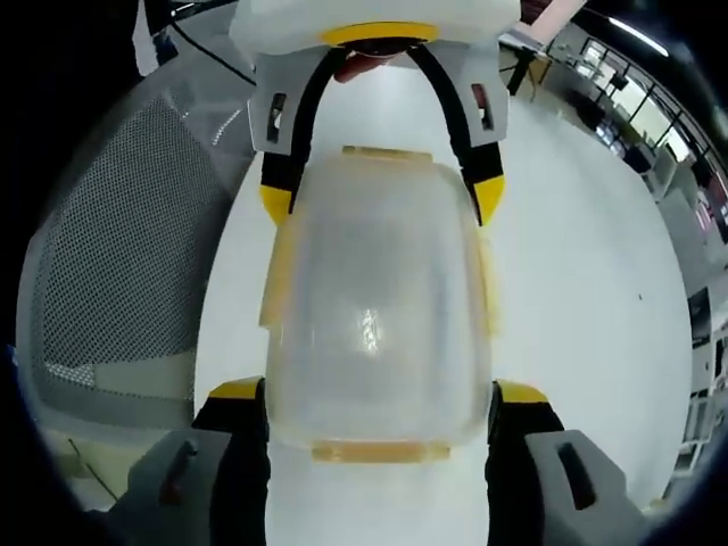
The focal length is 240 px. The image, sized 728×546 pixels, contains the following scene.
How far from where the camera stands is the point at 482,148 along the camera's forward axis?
10.0 cm

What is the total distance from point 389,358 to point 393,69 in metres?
0.529

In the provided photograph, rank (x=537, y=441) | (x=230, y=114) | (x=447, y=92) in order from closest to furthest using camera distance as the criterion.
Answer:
(x=537, y=441) < (x=447, y=92) < (x=230, y=114)

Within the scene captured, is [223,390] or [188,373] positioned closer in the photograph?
[223,390]

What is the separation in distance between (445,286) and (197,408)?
0.761 ft

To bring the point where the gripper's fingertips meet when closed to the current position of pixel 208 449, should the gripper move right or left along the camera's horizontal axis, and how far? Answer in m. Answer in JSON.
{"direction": "left", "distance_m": 0.072}

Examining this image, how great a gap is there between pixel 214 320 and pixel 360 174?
17.6 cm

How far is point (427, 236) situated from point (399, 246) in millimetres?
24

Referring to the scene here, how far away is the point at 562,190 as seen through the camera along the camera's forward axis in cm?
26.2

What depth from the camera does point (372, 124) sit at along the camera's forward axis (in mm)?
269

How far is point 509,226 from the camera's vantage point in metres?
0.223

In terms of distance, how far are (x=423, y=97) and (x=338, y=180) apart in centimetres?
27.7

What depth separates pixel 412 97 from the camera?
310 millimetres

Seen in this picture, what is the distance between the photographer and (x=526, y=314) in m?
0.189

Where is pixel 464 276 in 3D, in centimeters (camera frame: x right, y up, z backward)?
(7.0, 0.0, -17.5)

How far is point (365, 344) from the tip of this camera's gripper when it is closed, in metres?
0.034

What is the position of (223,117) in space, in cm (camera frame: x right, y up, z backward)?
(-18.4, 19.6, -20.5)

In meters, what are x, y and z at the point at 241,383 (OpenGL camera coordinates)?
(-0.074, -0.060, -0.112)

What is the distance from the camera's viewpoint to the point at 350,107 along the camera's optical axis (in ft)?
0.933

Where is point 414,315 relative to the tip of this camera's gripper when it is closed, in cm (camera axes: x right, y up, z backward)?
(1.7, 2.9, -3.6)

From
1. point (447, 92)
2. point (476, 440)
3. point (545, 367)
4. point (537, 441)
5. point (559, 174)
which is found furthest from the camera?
point (559, 174)

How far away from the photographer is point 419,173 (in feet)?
0.635

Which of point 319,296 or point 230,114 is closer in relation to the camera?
point 319,296

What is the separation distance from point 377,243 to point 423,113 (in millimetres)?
255

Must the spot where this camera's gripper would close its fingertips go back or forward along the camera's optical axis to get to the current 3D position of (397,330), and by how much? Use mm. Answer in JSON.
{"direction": "forward", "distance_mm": 31}

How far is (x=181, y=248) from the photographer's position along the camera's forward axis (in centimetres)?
18.1

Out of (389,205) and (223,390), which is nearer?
(223,390)
